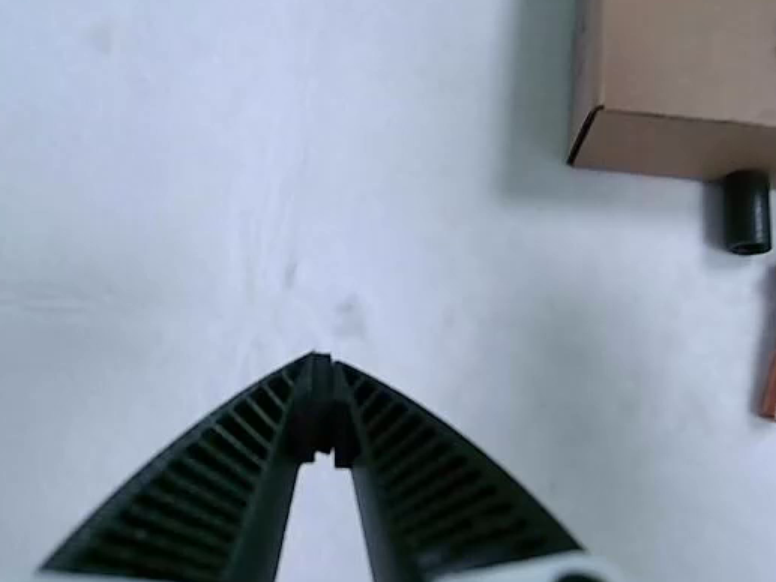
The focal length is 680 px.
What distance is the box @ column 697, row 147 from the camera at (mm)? About 282 millimeters.
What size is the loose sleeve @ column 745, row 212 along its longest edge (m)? 0.037 meters, roughly.
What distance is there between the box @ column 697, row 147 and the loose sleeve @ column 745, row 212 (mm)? That's roughly 36 millimeters.
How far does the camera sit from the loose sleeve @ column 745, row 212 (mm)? The depth is 288 millimeters.
